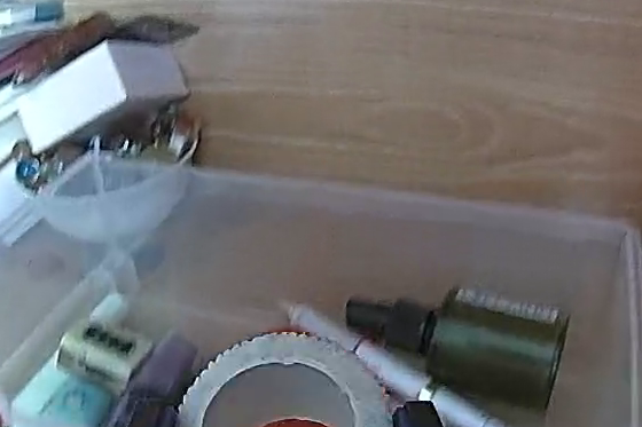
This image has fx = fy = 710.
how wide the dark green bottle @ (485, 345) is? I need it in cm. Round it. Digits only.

4

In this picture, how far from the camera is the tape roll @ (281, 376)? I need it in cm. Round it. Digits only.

12

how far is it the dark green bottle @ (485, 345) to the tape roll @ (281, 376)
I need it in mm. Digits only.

163

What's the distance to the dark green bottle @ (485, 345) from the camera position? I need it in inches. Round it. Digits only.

10

